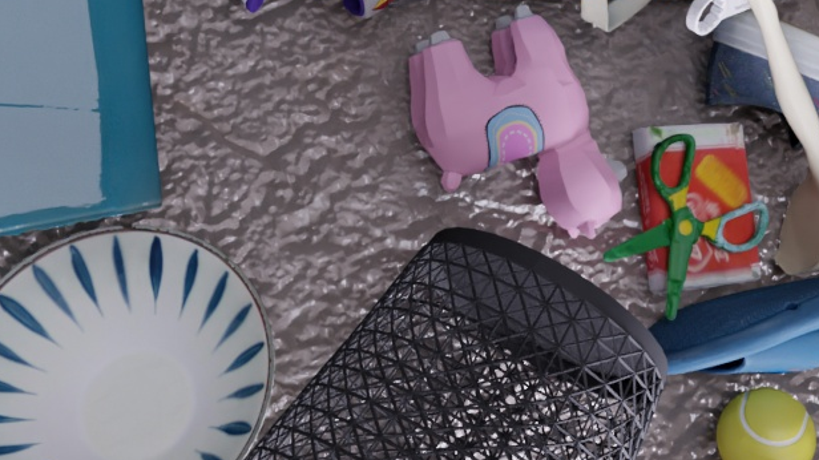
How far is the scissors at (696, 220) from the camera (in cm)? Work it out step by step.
Opposite edges: (672, 128), (672, 318)
Real size parallel to the image plane ≈ 12.7 cm
Apparent size = 318 − 128 = 190 px
Focal length ≈ 1220 px
Distance = focal length × real size / apparent size = 1220 × 12.7 / 190 = 81.5 cm
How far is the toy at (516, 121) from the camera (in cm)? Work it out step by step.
Opposite edges: (496, 22), (597, 231)
Real size parallel to the image plane ≈ 15.1 cm
Apparent size = √((597 − 496)² + (231 − 22)²) = 232 px
Distance = focal length × real size / apparent size = 1220 × 15.1 / 232 = 79.4 cm
